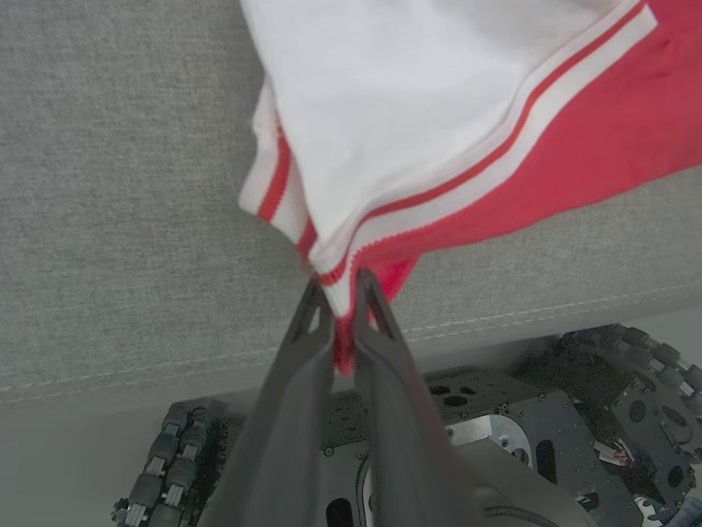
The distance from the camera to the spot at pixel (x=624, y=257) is 7.0 inches.
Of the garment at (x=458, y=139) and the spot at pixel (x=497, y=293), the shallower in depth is the garment at (x=458, y=139).
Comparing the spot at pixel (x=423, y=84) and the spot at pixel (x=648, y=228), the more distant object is the spot at pixel (x=648, y=228).
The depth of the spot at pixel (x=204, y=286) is 5.1 inches.
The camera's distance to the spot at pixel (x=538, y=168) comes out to 5.9 inches.
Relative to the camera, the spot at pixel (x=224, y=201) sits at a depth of 4.9 inches.
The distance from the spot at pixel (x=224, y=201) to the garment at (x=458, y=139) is 3.1 inches.
